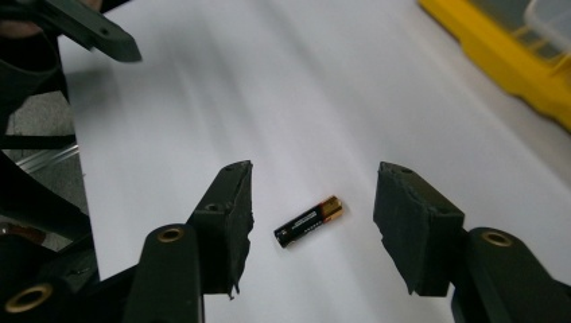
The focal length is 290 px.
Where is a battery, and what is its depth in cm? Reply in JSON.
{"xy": [326, 211], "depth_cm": 19.3}
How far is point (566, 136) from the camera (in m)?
0.195
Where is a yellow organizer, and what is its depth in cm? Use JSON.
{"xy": [516, 57], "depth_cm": 20.1}
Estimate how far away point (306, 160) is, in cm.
22.6
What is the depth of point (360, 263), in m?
0.189
